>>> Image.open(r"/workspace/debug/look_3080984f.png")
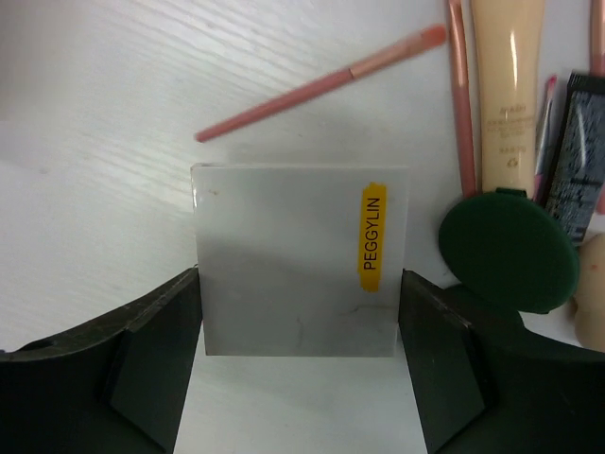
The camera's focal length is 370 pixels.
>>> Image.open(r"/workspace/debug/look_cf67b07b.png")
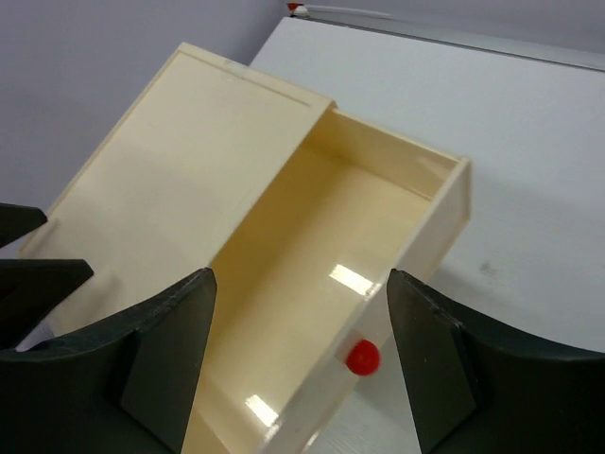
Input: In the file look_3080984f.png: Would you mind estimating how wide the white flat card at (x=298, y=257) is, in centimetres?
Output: 7.2 centimeters
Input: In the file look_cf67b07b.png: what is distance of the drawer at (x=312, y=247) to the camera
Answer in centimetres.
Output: 27.6 centimeters
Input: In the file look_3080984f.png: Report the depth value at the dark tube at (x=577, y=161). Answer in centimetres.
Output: 13.9 centimeters
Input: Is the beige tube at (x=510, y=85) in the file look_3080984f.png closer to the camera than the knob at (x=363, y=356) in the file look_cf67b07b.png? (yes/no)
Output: yes
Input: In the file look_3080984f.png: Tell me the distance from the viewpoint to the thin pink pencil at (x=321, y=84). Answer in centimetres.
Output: 14.5 centimeters
